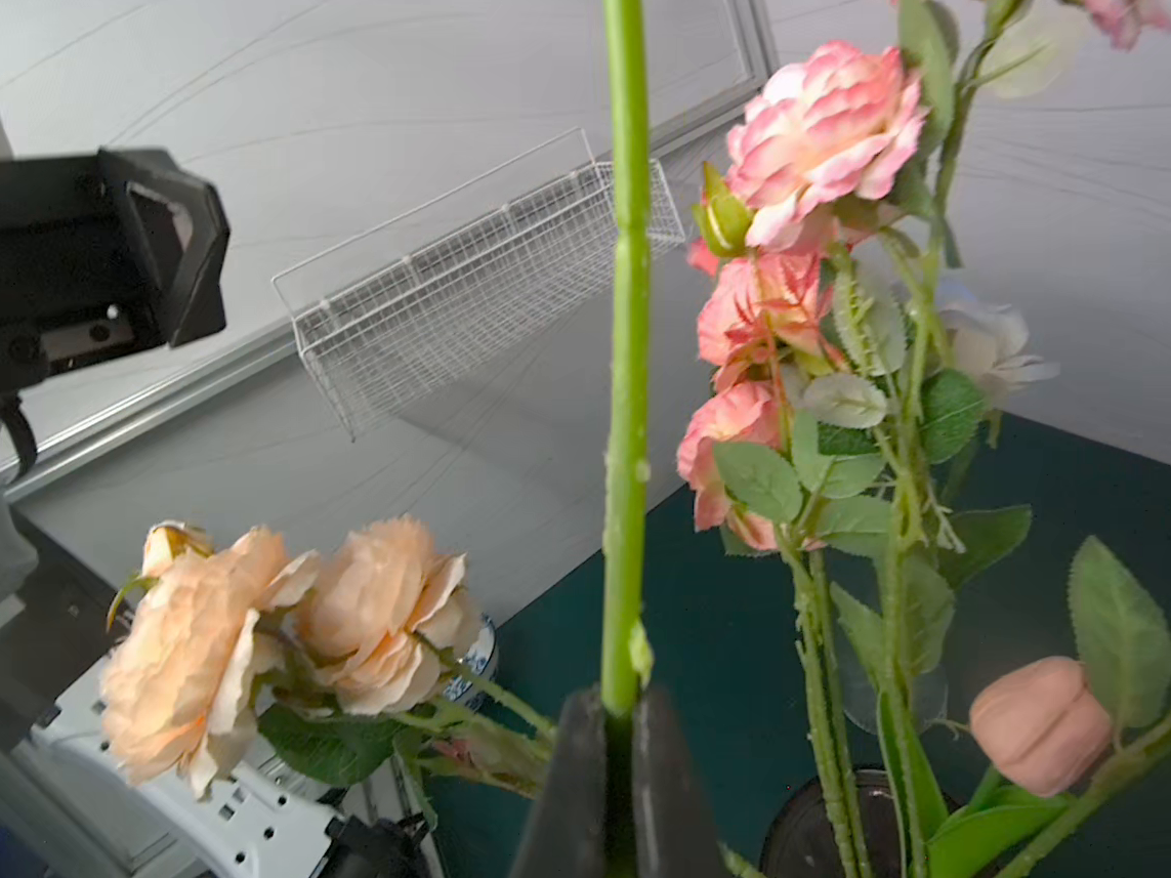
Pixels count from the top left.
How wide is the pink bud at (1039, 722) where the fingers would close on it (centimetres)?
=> 3.9 centimeters.
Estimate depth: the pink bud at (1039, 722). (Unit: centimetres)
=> 22.5 centimeters.
